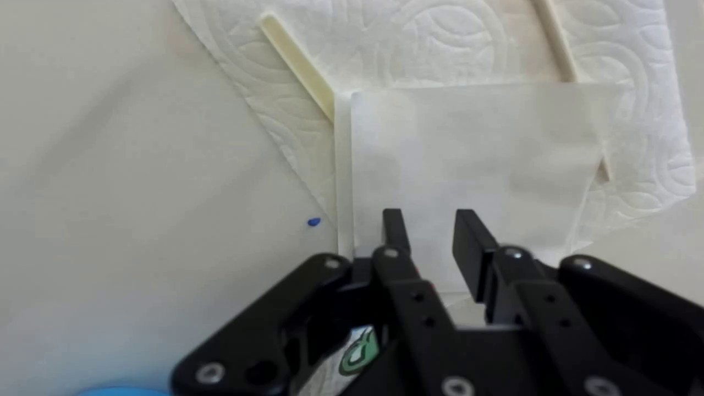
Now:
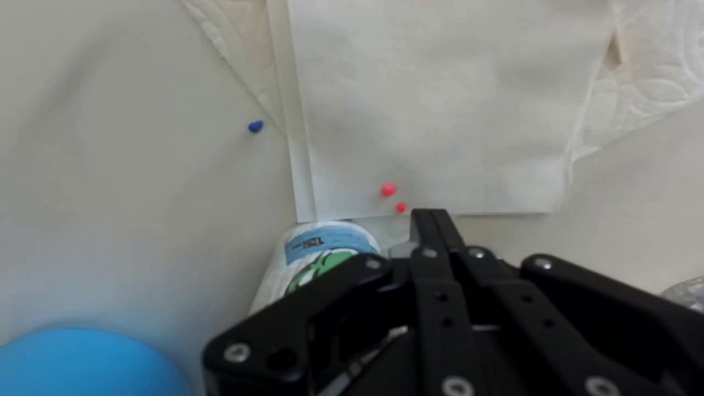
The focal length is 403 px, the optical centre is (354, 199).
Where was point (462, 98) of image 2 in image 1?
[482, 203]
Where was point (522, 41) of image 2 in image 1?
[531, 163]
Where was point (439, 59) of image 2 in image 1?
[465, 174]
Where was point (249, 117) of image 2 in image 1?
[308, 214]
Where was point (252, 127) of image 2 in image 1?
[310, 222]
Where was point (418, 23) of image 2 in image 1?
[451, 149]
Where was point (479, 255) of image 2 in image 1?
on the gripper
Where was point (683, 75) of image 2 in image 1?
[657, 190]
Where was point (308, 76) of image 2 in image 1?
[361, 185]
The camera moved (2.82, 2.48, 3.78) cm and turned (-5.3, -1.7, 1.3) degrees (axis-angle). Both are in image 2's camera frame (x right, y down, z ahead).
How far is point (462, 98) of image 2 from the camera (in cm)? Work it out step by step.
Match in image 1: (482, 203)
Lens distortion: small
Without the rotation = (482, 203) rotated by (5.3, 1.7, -1.3) degrees = (495, 162)
Disparity in y = 162 - 98 = 64 px
Pixels from centre = 162 - 199 = -37 px
Depth = (focal length * move down - pixels from centre * move ahead) / disparity = (403 * 2.48 - (-37) * 3.78) / 64 = (999.44 - (-139.86)) / 64 = 1139.3 / 64 = 17.8 cm
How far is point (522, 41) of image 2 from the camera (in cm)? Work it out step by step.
Match in image 1: (531, 163)
Lens distortion: small
Without the rotation = (531, 163) rotated by (5.3, 1.7, -1.3) degrees = (547, 120)
Disparity in y = 120 - 41 = 79 px
Pixels from centre = 120 - 199 = -79 px
Depth = (focal length * move down - pixels from centre * move ahead) / disparity = (403 * 2.48 - (-79) * 3.78) / 79 = (999.44 - (-298.62)) / 79 = 1298.06 / 79 = 16.4 cm
